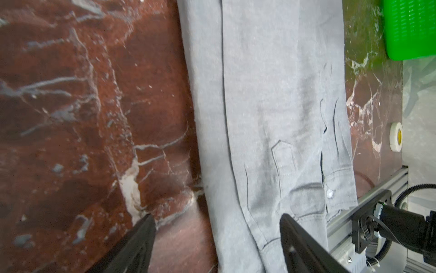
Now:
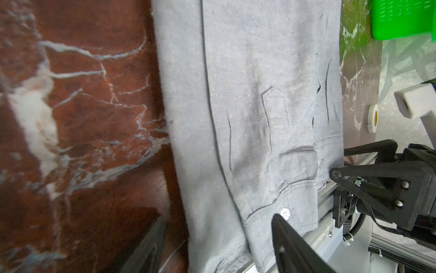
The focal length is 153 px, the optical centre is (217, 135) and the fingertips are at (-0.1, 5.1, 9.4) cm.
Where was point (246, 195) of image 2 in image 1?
[261, 229]
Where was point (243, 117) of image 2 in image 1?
[257, 166]
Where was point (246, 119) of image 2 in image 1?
[260, 168]
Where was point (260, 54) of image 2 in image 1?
[269, 116]
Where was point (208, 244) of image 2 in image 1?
[232, 270]
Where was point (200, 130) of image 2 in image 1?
[224, 183]
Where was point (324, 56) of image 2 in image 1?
[330, 98]
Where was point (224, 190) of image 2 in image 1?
[243, 226]
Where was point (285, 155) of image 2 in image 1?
[295, 192]
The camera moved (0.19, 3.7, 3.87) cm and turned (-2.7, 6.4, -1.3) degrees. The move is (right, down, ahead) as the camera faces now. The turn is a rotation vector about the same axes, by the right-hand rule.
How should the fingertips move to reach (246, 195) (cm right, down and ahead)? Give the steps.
Same point in image 1: (261, 229)
Lens distortion: small, but non-square pixels can throw off triangulation
Depth by eye ~ 12.3 cm
Right of the camera ~ 2.4 cm
Down from the camera ~ 4.5 cm
From the fingertips = (right, down, depth) - fingertips = (2.4, 4.5, 12.3) - (-0.1, 5.1, 9.4) = (2.5, -0.6, 2.9) cm
Would closing now pinch that exact spot? no
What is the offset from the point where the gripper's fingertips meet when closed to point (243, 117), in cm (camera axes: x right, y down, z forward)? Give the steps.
Same point in image 1: (257, 166)
Lens distortion: small, but non-square pixels can throw off triangulation
Depth by eye ~ 11.8 cm
Right of the camera = (x - centre x) * depth / focal length = (243 - 217) * 11.8 / 153 = 2.0 cm
Down from the camera = (y - centre y) * depth / focal length = (117 - 135) * 11.8 / 153 = -1.4 cm
From the fingertips = (right, down, depth) - fingertips = (2.0, -1.4, 11.8) - (-0.1, 5.1, 9.4) = (2.1, -6.5, 2.4) cm
Would closing now pinch that exact spot? no
